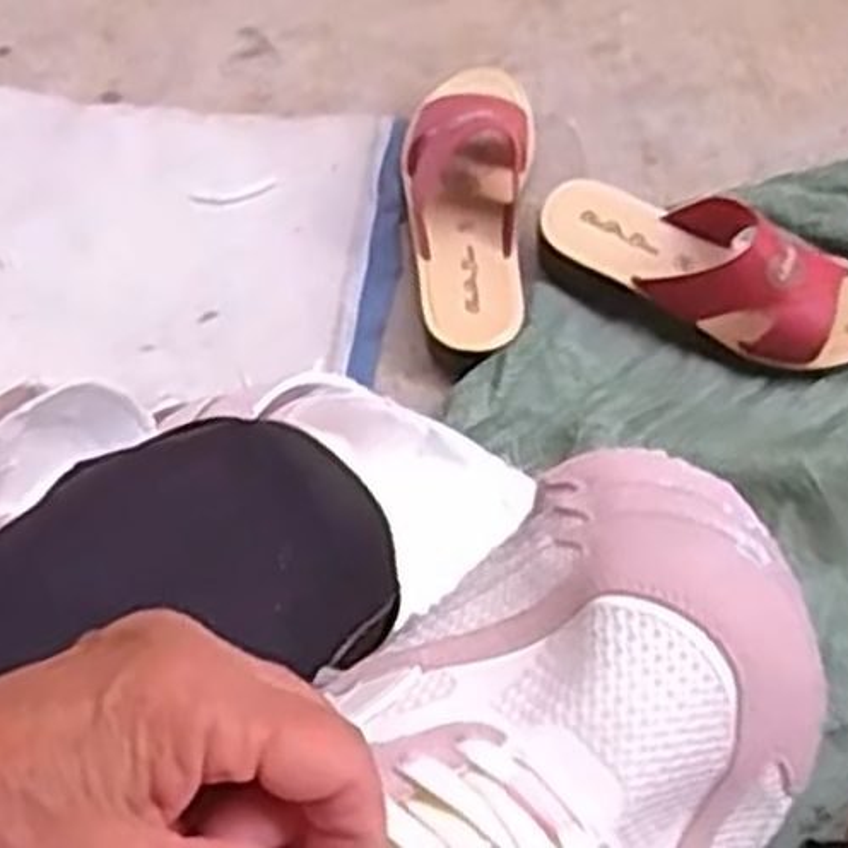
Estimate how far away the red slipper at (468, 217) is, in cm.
86.6
